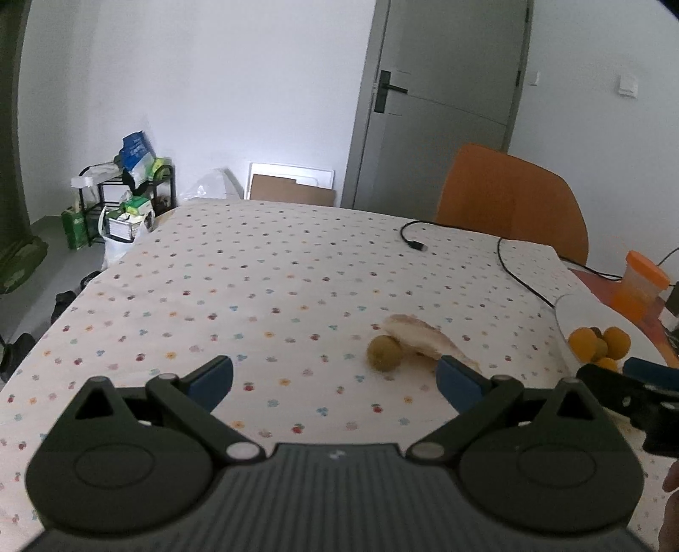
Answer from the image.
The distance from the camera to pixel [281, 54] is 51 inches.
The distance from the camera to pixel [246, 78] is 53 inches.
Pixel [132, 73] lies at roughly 49 inches from the camera.
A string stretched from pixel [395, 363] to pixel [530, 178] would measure 29 inches.
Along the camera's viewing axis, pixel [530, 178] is 28 inches out.
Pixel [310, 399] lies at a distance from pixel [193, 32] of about 74 inches.
